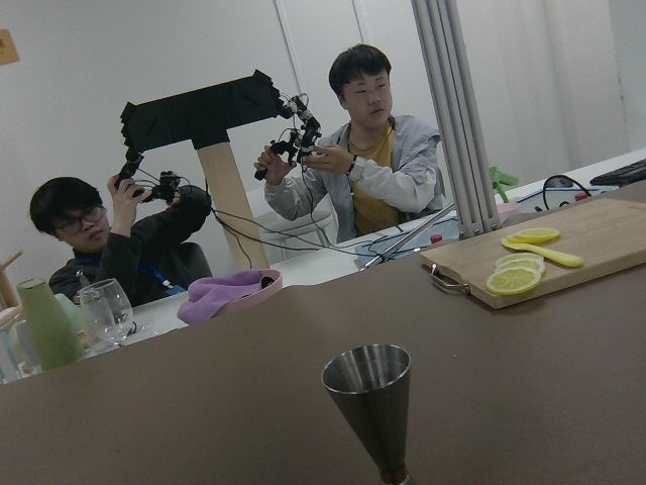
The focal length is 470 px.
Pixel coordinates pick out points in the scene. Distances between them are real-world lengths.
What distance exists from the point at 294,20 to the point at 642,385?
2539 mm

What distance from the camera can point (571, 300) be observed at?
0.500 m

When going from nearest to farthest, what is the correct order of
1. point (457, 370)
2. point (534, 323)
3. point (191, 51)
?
point (457, 370), point (534, 323), point (191, 51)

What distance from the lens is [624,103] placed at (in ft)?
7.277

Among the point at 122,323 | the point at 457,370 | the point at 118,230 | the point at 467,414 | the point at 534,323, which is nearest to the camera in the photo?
the point at 467,414

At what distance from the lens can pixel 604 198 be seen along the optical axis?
775 millimetres

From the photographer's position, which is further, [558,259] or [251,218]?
[251,218]

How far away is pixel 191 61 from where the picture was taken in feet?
7.955

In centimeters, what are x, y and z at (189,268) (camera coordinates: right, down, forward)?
(-47.5, 8.1, 166.2)

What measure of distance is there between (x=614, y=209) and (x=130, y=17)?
2.395m

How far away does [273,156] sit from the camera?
1431 millimetres

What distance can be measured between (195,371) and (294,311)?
169 millimetres

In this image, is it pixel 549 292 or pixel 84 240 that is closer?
pixel 549 292

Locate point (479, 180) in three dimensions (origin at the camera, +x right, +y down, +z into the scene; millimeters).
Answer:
(260, -108, 781)

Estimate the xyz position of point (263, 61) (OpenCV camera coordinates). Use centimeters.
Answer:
(-31.8, -98.2, 250.5)

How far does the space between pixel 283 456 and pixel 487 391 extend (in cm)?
17.4

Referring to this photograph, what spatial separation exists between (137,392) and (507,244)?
0.525 metres

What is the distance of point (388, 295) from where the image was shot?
0.655m

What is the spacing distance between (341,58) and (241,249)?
0.723 meters

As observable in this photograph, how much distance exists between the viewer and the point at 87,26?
229.1cm

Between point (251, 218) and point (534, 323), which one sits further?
point (251, 218)

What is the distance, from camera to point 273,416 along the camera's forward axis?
0.437 meters

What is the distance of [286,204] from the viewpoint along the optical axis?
1.625 m
